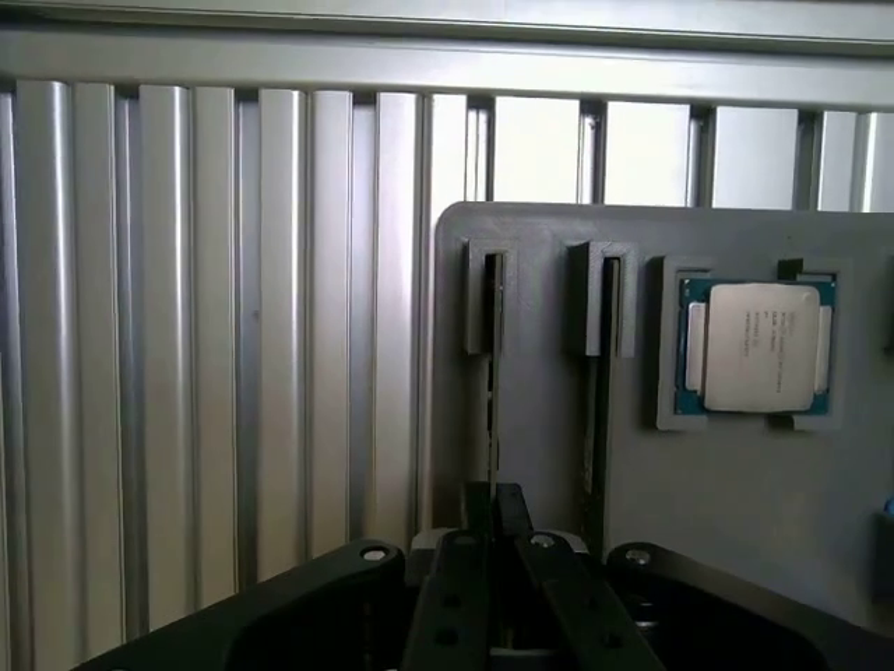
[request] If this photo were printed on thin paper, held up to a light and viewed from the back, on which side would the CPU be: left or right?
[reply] left
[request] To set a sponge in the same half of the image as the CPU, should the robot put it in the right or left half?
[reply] right
